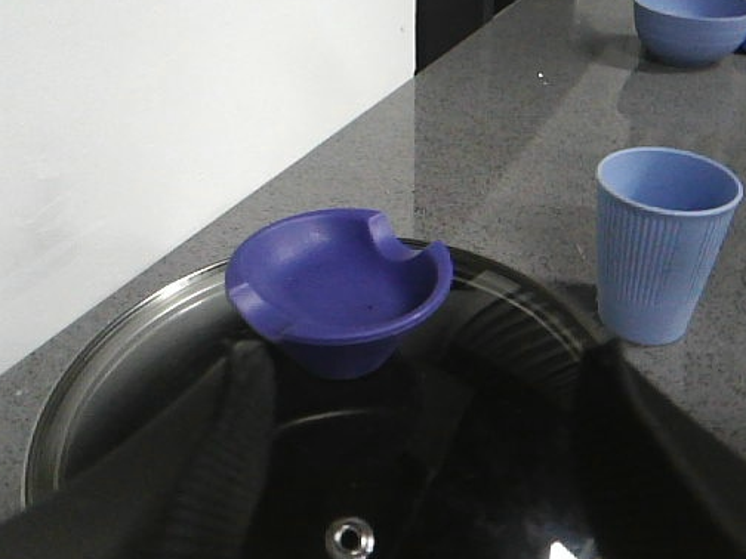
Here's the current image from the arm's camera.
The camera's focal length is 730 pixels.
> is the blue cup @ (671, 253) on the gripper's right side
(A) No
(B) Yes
B
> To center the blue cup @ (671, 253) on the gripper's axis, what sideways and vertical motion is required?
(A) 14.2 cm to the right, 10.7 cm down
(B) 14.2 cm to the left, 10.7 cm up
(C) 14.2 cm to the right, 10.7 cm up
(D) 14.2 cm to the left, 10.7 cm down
A
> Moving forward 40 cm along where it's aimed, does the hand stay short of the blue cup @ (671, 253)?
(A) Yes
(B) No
B
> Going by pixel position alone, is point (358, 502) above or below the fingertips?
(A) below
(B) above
A
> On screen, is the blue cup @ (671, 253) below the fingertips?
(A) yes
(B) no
B
